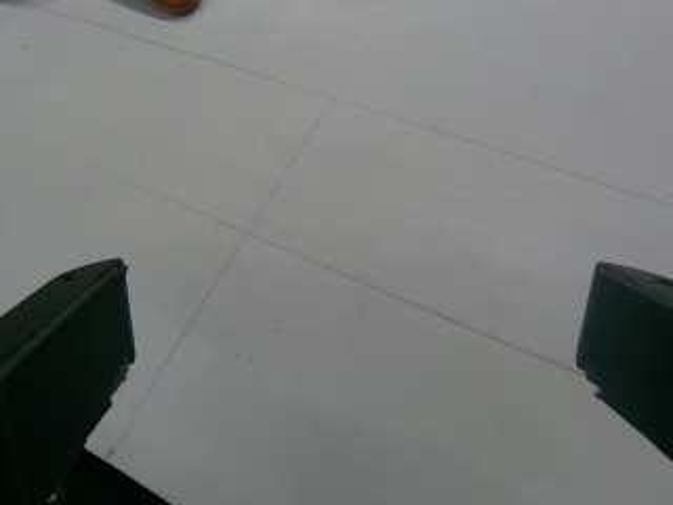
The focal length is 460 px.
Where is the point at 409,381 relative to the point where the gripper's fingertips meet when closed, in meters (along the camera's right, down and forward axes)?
(0.026, 0.045, 0.071)

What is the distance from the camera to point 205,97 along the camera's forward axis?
25.2 cm

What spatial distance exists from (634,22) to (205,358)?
297 mm

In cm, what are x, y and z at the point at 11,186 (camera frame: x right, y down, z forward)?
(-17.0, -3.5, 22.8)

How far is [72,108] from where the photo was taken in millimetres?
251

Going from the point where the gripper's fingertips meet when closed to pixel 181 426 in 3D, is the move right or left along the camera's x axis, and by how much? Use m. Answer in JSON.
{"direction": "left", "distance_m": 0.063}

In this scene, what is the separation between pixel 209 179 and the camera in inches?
8.94

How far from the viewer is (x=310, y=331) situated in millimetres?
193

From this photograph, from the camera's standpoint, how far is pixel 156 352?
0.189 m

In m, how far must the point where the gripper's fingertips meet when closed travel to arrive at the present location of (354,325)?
0.085

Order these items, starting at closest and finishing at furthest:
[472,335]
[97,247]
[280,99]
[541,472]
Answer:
[541,472] → [472,335] → [97,247] → [280,99]

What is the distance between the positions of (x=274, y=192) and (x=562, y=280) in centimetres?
13.6

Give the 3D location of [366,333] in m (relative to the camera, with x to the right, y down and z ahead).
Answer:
(0.012, 0.034, 0.192)

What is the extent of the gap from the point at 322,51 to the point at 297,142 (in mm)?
68

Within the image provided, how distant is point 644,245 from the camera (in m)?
0.208

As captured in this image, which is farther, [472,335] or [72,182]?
[72,182]

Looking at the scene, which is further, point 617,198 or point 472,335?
point 617,198

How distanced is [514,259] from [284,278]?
102mm

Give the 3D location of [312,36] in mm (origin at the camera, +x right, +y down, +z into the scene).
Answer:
(-15, -129, 271)

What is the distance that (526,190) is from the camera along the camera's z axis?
0.726 ft

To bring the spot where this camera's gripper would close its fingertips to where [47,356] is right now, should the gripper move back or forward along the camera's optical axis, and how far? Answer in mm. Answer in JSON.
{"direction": "back", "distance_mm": 48}

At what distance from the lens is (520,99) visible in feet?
0.808

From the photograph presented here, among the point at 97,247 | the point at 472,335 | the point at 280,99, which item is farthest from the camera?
the point at 280,99

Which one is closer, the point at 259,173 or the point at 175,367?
the point at 175,367

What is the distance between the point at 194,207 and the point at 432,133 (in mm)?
126

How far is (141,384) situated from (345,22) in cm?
23.2

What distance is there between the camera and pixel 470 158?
0.230m
